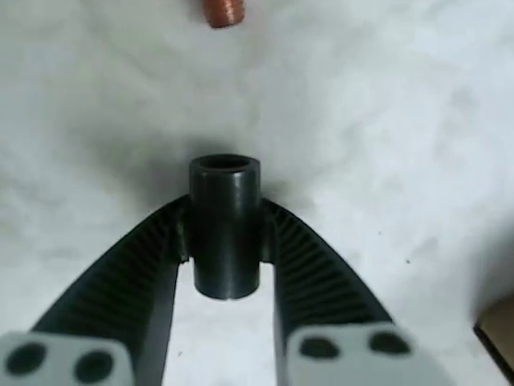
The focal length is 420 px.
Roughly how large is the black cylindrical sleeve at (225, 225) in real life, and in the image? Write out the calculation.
Real span ≈ 3.9 cm
Edges: (225, 155), (225, 298)
Span in pixels = 298 - 155 = 143 px
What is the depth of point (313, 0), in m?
0.09
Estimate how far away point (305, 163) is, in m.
0.10
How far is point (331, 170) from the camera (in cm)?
10.6
